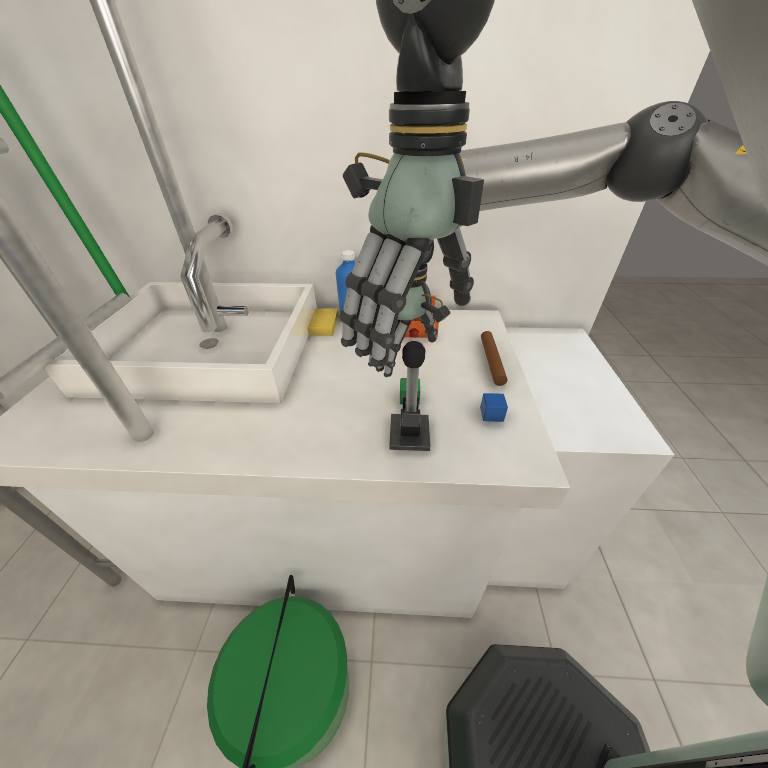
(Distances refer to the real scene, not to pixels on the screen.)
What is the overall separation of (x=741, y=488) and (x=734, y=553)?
16.52 inches

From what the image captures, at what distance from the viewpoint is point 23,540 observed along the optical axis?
1.58 metres

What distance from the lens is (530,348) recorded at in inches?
47.58

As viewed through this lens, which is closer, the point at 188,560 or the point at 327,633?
the point at 327,633

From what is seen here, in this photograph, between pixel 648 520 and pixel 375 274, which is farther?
pixel 648 520

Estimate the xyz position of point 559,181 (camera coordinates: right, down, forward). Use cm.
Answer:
(21.2, -24.5, 42.3)

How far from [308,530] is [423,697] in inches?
29.61

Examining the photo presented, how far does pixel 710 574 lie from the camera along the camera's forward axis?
1.44 m

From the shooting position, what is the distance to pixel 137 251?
1205 millimetres

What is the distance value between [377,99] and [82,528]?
144.5 centimetres

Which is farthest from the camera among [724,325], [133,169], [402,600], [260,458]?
[724,325]

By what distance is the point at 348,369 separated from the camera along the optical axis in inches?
39.37

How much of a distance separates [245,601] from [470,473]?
1.15 metres

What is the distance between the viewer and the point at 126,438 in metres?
0.81

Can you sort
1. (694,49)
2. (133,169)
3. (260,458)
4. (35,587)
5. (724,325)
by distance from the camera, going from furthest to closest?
(724,325) > (35,587) > (133,169) > (694,49) > (260,458)

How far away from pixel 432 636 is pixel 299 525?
0.77 meters

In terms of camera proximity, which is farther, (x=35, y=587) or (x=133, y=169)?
(x=35, y=587)

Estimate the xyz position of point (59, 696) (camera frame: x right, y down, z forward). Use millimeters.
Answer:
(-1087, 1047, 1172)

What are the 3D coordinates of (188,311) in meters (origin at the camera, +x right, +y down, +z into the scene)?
(-0.695, -0.258, 1.244)

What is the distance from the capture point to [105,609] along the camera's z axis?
1.37m

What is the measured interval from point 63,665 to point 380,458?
4.849 feet

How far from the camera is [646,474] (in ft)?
2.98

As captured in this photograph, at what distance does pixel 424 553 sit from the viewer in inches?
39.49
